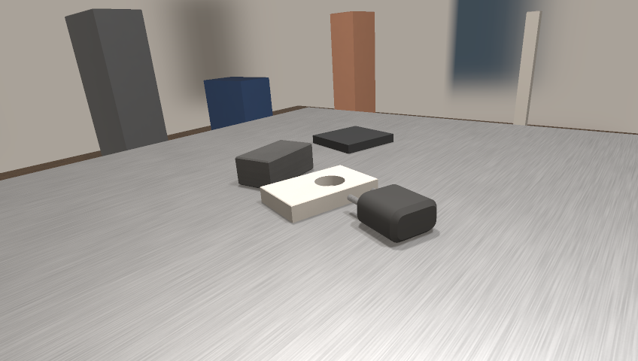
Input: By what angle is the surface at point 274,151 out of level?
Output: 0 degrees
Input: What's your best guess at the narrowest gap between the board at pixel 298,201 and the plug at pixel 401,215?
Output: 0.010 meters
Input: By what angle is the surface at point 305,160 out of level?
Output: 90 degrees
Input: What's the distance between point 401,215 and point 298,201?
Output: 0.071 meters
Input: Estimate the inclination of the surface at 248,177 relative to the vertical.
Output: 0 degrees
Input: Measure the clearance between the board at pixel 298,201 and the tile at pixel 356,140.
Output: 0.072 meters
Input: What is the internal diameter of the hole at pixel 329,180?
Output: 0.023 meters
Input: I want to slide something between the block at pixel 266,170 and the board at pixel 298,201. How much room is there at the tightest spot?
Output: 0.014 meters
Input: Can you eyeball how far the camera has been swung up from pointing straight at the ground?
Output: 70 degrees
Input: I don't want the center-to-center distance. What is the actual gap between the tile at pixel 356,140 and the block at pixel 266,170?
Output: 0.055 meters
